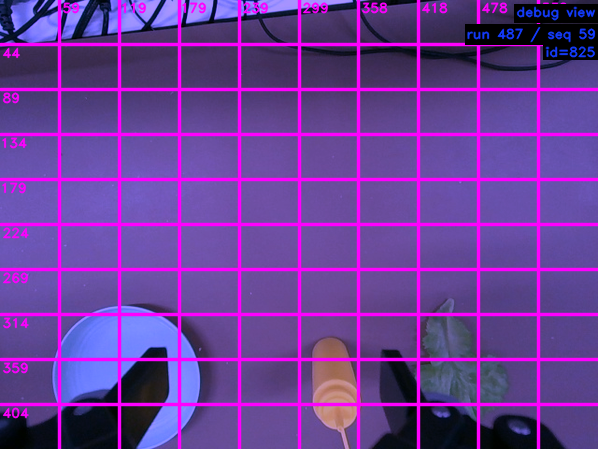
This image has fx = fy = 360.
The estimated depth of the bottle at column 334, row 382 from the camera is 35.9 centimetres.
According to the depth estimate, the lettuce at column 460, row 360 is 47.5 centimetres from the camera.
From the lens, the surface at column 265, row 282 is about 49.2 centimetres away.
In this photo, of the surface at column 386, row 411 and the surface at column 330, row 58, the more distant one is the surface at column 330, row 58.
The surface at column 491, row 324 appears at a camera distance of 48.6 centimetres.
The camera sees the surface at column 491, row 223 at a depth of 48.0 centimetres.
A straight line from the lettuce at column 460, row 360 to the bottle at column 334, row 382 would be 21.3 centimetres long.
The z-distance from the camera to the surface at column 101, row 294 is 50.0 centimetres.
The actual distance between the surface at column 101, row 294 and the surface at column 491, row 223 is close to 54.2 centimetres.
